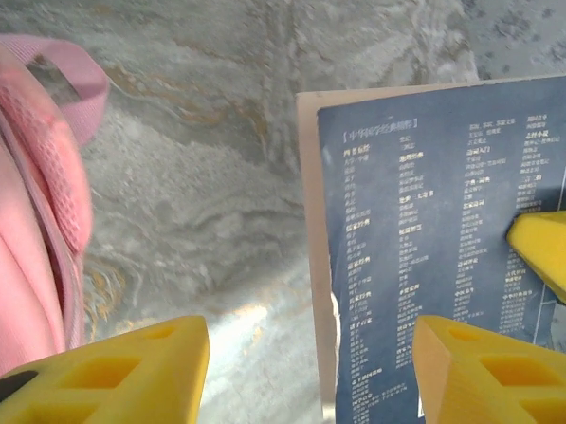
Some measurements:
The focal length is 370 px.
[request] Does the end effector have to travel left to line up with the book?
[reply] No
[request] How far is the pink fabric at <45, 205> beyond where the jaws currently end, along the gripper axis? Round it.
[reply] 7 cm
[request] Must the jaws be moved left so they line up with the pink fabric at <45, 205>?
[reply] Yes
[request] By how much should the gripper move forward to bring its tips level with the book? Round it.
[reply] 7 cm
